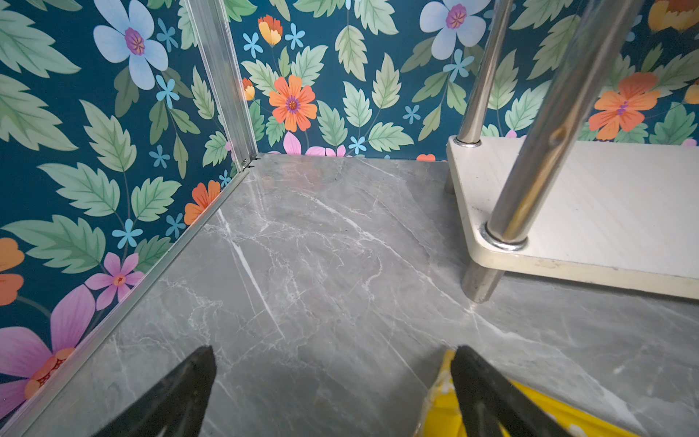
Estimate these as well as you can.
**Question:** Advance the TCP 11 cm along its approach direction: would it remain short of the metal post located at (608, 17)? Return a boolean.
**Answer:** false

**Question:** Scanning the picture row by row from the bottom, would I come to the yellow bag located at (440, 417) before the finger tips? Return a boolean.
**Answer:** True.

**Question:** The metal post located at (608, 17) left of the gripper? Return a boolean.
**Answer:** false

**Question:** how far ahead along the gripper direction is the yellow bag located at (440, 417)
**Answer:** Projected onto the approach axis, the distance from the fingertips to the yellow bag located at (440, 417) comes to 1.2 cm.

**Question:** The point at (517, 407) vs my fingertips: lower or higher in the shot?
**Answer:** The point at (517, 407) is lower in the shot.

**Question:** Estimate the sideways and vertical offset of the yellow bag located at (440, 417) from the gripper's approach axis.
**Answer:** To center the yellow bag located at (440, 417) on the tool axis, the gripper moves 5.8 cm right and 6.1 cm down.

